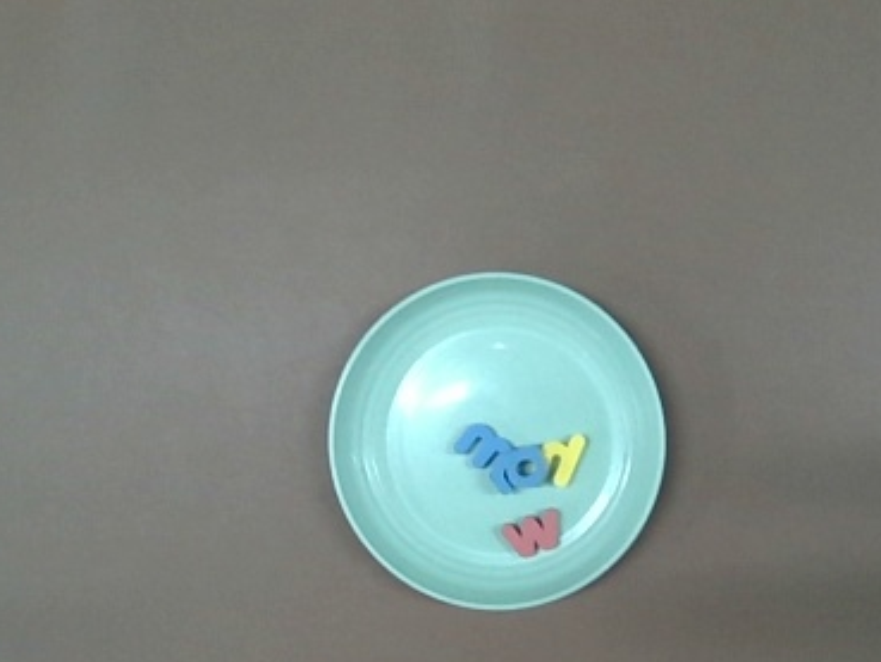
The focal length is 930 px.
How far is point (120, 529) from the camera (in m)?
0.595
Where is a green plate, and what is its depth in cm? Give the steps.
Location: (514, 354)
Endpoints: (497, 273), (497, 608)
Apparent span = 608 - 273 = 335 px
Actual span ≈ 20.0 cm
Distance from the camera = focal length × actual span / apparent span = 930 × 20.0 / 335 = 55.5 cm
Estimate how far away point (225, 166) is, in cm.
57.5
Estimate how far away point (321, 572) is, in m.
0.588
